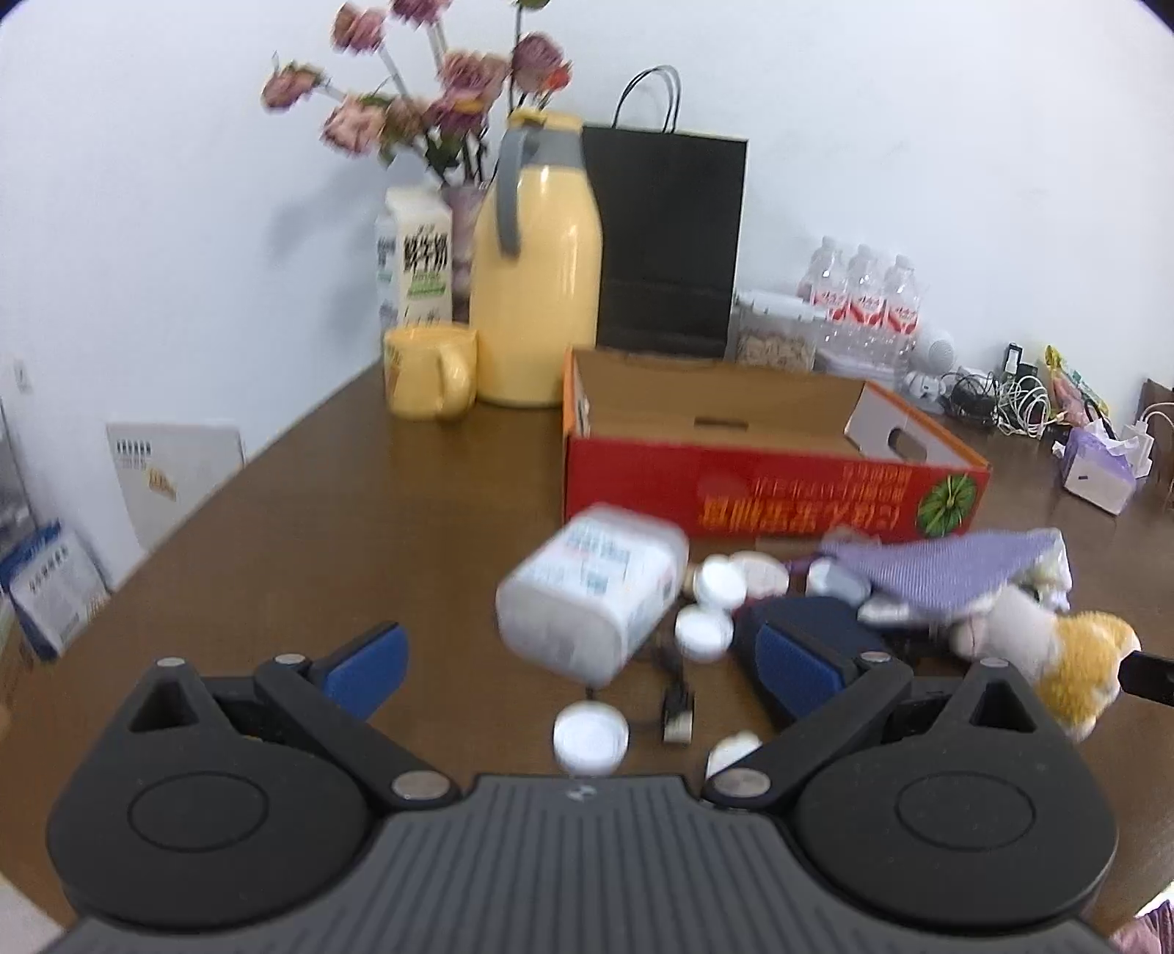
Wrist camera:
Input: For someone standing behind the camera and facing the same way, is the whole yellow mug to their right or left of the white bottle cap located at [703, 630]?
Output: Left.
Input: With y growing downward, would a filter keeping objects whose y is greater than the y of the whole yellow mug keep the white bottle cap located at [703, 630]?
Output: Yes.
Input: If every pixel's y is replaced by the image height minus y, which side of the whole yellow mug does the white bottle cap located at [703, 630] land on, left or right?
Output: Right.
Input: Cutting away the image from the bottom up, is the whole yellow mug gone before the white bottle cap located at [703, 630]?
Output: No.
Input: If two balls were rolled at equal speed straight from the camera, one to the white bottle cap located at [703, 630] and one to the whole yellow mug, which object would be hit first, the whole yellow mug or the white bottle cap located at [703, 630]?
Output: The white bottle cap.
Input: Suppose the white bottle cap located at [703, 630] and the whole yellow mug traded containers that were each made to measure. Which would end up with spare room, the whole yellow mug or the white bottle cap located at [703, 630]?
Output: The white bottle cap.
